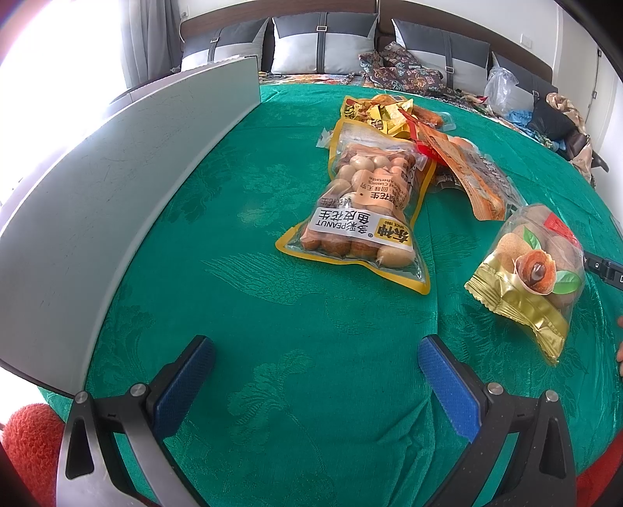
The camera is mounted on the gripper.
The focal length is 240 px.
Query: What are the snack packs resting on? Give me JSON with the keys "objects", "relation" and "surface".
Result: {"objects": "snack packs", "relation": "on", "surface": "green patterned cloth"}
Query: At what distance from the camera does the orange bag seen at x=471, y=176 appear?
Result: about 15.8 cm
Query: How far from the green cloth seen at x=234, y=273 is the yellow-edged peanut bag seen at x=362, y=207?
Result: about 8.9 cm
Query: For this image, determine the depth of the green cloth seen at x=234, y=273.
Result: about 14.1 cm
Query: Estimate depth: the surface at x=337, y=71.
Result: about 92.0 cm
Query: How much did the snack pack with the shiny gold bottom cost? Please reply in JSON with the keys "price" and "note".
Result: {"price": null, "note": "The photo can't tell what the pack cost."}
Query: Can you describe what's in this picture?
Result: Several packaged snacks lie on a green patterned cloth between two gripper jaws, with grey and white cushions lined up in the background.
